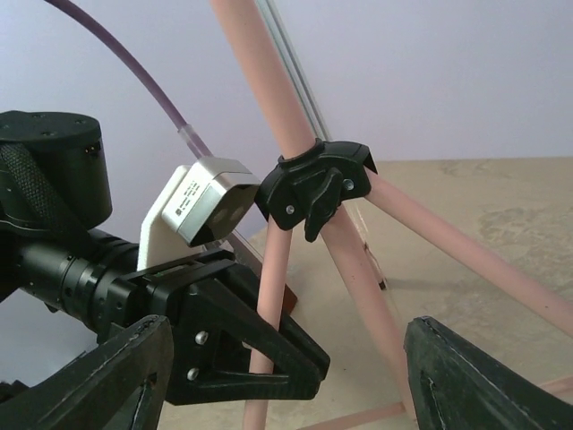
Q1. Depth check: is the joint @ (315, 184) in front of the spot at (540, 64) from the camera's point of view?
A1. yes

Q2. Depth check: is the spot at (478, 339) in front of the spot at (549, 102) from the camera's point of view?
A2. yes

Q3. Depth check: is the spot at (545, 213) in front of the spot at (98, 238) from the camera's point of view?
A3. no

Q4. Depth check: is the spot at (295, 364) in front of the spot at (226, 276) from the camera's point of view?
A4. yes

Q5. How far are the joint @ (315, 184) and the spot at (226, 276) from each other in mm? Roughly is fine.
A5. 78 mm

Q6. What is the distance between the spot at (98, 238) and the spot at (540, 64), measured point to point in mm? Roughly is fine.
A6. 596 mm

